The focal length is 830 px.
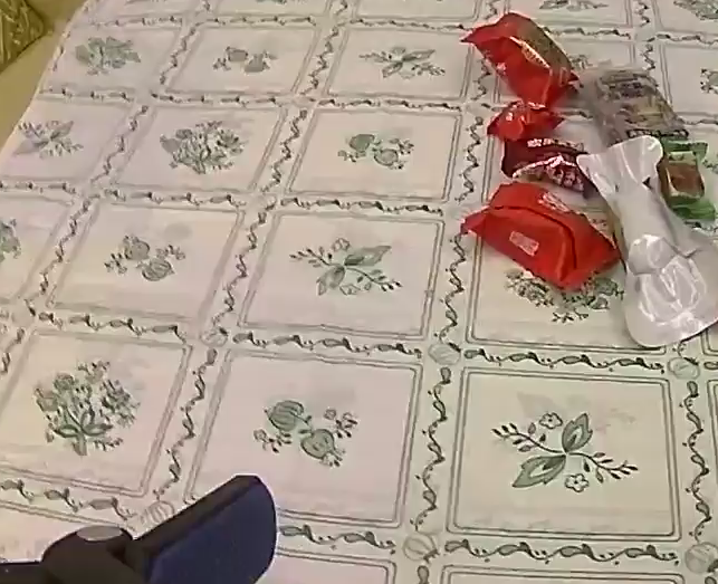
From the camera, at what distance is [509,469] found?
301 millimetres

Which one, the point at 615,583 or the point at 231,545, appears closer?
the point at 231,545

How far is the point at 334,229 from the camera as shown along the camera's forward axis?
1.304 feet

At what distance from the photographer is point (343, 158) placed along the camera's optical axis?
1.426 feet

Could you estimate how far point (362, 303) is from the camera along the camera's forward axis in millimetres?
364

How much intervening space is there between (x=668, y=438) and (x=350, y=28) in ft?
1.114

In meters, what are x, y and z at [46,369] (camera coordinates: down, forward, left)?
(0.034, 0.358, 0.142)

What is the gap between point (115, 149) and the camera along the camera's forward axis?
1.503ft

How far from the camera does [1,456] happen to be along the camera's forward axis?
1.076 ft

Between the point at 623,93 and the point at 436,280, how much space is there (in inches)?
6.08

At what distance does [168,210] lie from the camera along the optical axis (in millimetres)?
419

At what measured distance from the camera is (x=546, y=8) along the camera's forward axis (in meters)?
0.517

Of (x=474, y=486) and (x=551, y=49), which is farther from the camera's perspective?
(x=551, y=49)

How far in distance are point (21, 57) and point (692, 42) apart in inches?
42.55

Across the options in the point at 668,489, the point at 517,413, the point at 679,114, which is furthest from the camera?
the point at 679,114

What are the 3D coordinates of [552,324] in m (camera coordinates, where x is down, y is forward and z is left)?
(0.014, 0.345, -0.081)

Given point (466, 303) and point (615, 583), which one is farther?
point (466, 303)

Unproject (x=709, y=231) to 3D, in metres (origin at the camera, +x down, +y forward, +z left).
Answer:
(-0.029, 0.372, -0.165)

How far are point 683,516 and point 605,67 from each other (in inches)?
11.48

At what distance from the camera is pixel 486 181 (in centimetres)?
41.1

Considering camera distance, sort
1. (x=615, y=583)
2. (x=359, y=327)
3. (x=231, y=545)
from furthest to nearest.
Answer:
(x=359, y=327) → (x=615, y=583) → (x=231, y=545)

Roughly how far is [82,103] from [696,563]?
1.393 ft

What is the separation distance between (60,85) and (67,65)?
24 millimetres
